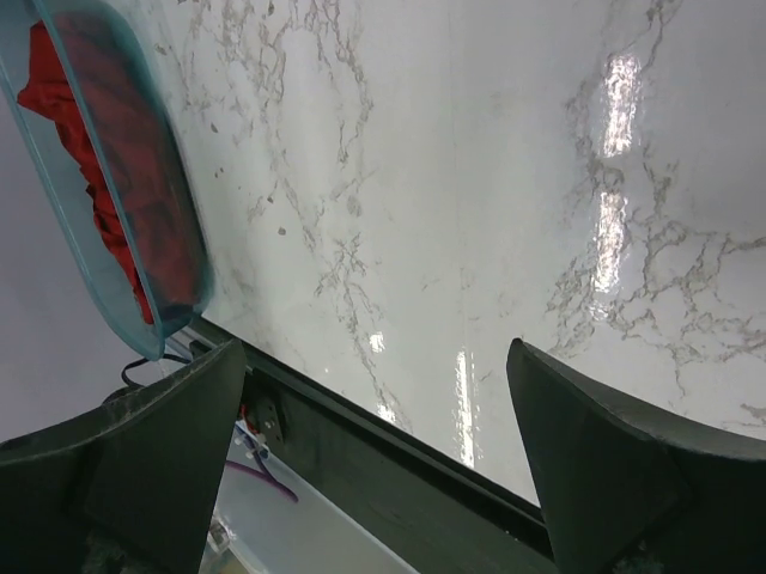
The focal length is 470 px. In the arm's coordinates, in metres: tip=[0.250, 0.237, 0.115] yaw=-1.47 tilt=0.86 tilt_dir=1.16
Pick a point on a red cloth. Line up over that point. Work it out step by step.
Red cloth: at (141, 162)
Spot straight below the gripper: (536, 258)
Error right in the image ≈ -0.356 m
Error up in the image ≈ -0.003 m
Image right, in the arm's axes = (cos(yaw), sin(yaw)) = (cos(-1.47), sin(-1.47)) = (0.101, -0.995)
Image up, in the arm's axes = (-sin(yaw), cos(yaw)) = (0.995, 0.101)
Move = error right * image right + error up * image up = -0.356 * (0.101, -0.995) + (-0.003) * (0.995, 0.101) = (-0.039, 0.354) m
Target = tip + move = (0.250, 0.237) + (-0.039, 0.354) = (0.211, 0.591) m
Distance to move = sqrt((-0.039)^2 + 0.354^2) = 0.356 m
Already lined up (within 0.02 m)? 0.356 >= 0.02, so no
